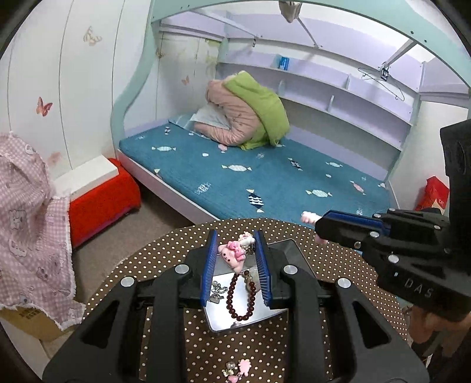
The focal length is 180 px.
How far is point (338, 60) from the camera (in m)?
1.032
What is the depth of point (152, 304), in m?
0.062
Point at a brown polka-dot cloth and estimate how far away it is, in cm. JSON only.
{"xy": [260, 343], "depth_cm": 17.3}
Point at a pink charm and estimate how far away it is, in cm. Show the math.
Pixel: (231, 252)
Opposite edges: (226, 244), (243, 267)
Size in pixels = √((243 − 226)² + (267 − 244)²) = 29 px
Real size ≈ 2.0 cm
Distance from the camera = focal length × real size ÷ size in pixels = 180 × 2.0 ÷ 29 = 12.4 cm
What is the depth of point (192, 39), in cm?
115.2
